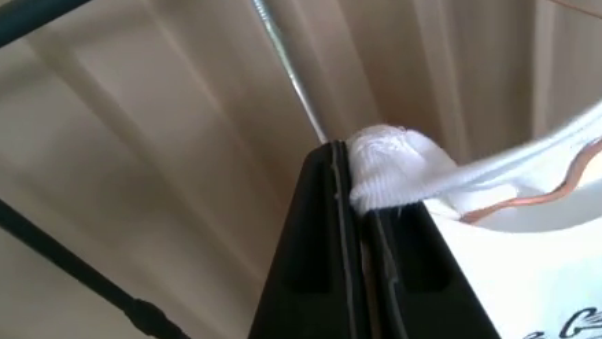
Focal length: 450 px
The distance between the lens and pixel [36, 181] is 60.2 centimeters.
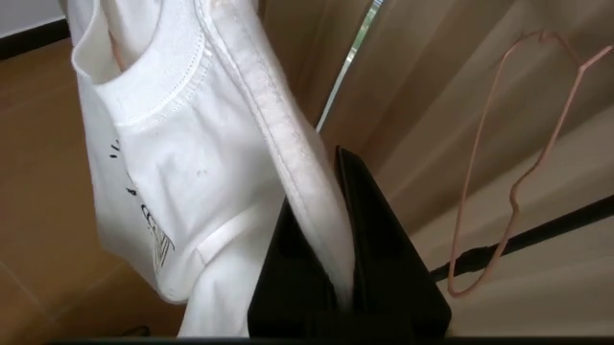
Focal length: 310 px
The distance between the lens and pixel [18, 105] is 125.8 centimeters.
